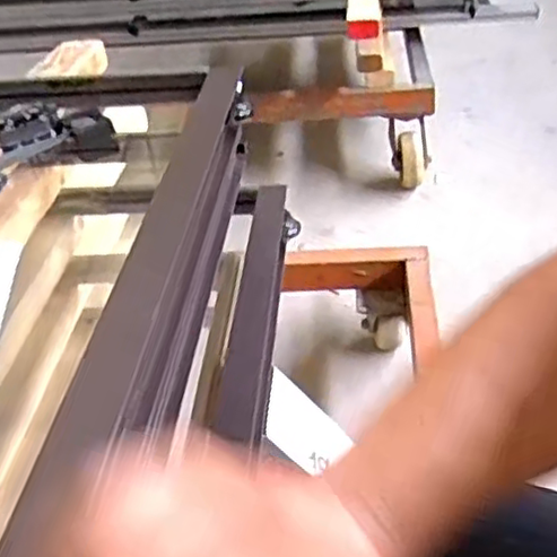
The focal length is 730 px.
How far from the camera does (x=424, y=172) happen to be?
1620 millimetres

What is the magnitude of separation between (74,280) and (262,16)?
4.204 feet

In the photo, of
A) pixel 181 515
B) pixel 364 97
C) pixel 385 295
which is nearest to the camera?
pixel 181 515

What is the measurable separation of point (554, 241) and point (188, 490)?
4.262ft

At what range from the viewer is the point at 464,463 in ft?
1.026

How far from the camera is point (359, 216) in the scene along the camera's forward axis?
1547 millimetres

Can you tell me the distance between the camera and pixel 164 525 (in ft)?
0.726

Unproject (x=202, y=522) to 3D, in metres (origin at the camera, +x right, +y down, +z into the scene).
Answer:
(-0.023, 0.075, 0.224)

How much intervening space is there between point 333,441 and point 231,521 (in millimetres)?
506

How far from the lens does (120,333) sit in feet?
3.068

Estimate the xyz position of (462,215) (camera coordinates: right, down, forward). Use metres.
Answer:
(0.374, -0.127, 1.457)

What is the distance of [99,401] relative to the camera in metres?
0.896

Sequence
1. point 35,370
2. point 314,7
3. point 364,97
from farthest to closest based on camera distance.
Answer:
point 314,7
point 364,97
point 35,370

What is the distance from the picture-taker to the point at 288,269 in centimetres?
114.3

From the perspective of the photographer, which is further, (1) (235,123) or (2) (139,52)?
(2) (139,52)

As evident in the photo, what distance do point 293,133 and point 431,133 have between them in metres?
0.336

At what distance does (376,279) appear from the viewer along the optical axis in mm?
1121

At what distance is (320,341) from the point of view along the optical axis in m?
1.247

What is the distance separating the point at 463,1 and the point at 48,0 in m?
1.110

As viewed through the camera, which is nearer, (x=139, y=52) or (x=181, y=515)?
(x=181, y=515)

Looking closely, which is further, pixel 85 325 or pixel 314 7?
pixel 314 7

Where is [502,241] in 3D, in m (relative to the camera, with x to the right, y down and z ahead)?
(0.443, -0.073, 1.414)

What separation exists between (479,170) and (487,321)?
53.14 inches
